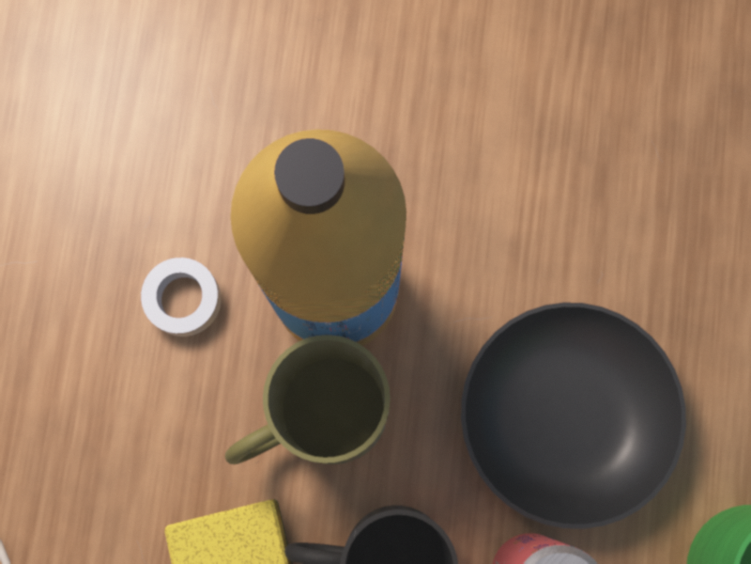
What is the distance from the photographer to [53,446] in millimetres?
763

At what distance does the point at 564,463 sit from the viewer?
756mm

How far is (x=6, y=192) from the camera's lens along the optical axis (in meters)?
0.793

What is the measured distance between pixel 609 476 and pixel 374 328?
0.629 feet

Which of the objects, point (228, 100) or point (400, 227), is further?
point (228, 100)

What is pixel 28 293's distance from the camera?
2.562 ft

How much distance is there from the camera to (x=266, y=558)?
2.352 ft

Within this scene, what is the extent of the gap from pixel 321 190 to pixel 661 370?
361 mm

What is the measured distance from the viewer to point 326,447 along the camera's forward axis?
0.758 m

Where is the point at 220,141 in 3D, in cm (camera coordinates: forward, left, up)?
(80.0, 11.2, 10.1)

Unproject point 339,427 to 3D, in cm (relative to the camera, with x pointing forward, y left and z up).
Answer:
(76.1, 2.5, -10.0)

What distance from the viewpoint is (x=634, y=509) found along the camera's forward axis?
2.367 ft

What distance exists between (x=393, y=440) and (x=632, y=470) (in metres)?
0.162

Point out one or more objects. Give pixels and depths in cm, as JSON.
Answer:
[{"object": "bottle", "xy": [323, 233], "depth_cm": 50.4}]

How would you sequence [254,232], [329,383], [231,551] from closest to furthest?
[254,232]
[231,551]
[329,383]

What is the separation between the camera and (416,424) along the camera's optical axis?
0.765 meters

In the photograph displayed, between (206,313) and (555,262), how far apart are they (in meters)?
0.247
